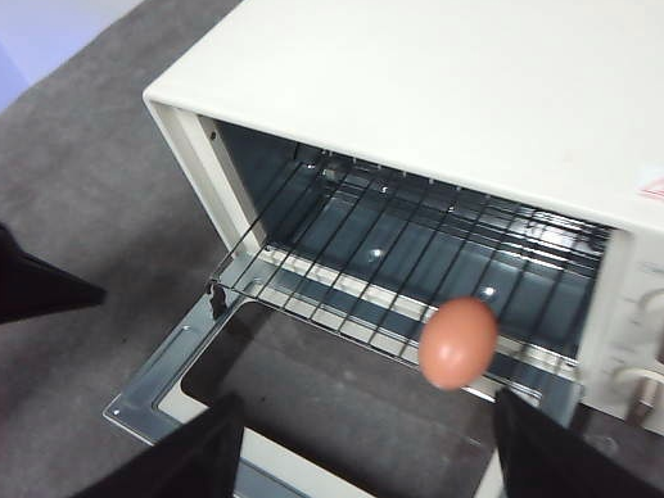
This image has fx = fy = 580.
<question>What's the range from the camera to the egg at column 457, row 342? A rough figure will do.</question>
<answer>35 centimeters</answer>
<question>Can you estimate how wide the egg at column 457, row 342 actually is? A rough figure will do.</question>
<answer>5 centimeters</answer>
